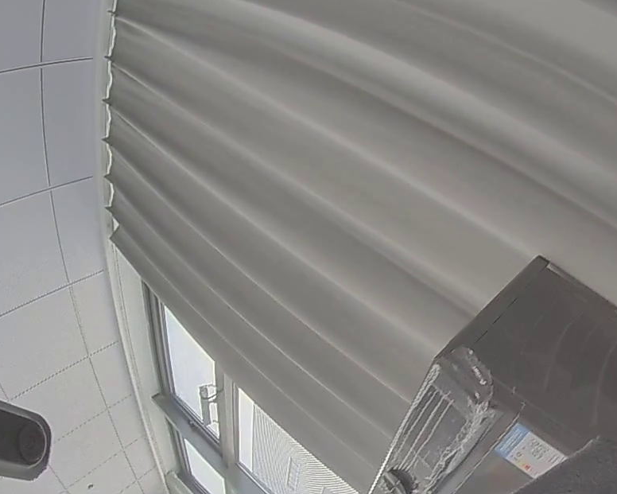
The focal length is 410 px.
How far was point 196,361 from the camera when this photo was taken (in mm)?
2791

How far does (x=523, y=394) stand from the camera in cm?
43.1

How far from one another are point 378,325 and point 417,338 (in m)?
0.14

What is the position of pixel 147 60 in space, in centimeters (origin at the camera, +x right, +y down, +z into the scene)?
(-67.4, -73.9, 166.5)

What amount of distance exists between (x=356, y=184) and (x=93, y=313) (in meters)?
2.18

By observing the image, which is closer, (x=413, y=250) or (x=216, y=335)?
(x=413, y=250)

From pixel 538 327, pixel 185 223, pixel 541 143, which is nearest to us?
pixel 538 327

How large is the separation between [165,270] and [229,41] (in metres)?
1.07

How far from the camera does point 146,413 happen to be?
10.913ft

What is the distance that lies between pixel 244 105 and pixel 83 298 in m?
1.80

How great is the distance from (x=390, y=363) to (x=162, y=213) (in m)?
1.22

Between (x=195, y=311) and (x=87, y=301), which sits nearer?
(x=195, y=311)

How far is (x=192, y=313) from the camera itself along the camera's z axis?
1.88 metres

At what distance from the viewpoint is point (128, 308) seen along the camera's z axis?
2795 millimetres

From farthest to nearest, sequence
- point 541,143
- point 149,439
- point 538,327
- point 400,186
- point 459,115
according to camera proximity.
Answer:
point 149,439 > point 400,186 > point 459,115 > point 541,143 > point 538,327

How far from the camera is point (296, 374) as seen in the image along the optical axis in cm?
147.2

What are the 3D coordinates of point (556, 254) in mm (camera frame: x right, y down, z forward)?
(466, 3, 694)

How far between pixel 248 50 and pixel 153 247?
1.11m

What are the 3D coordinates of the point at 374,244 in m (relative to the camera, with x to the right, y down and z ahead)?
(0.178, -0.008, 1.148)

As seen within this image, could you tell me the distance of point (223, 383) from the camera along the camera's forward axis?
8.304 feet

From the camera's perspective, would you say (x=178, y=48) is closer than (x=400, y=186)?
No

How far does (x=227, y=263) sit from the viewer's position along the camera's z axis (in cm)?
162.5

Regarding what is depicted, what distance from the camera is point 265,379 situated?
1.62 meters
